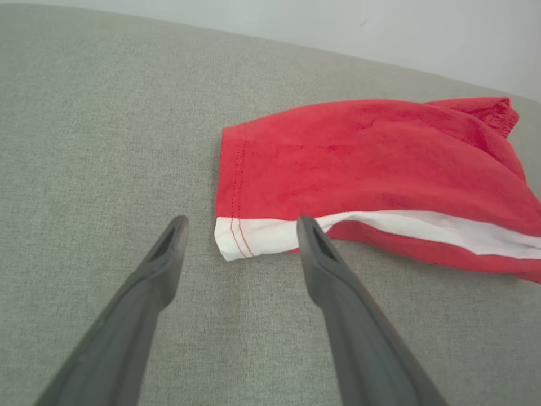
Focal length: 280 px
[INFO] est. distance the garment located at (375, 157) to pixel (49, 325) (meters): 0.237
[INFO] the garment located at (375, 157) camera distance (meters): 0.214
[INFO] pixel (407, 332) depth estimate (meters): 0.195
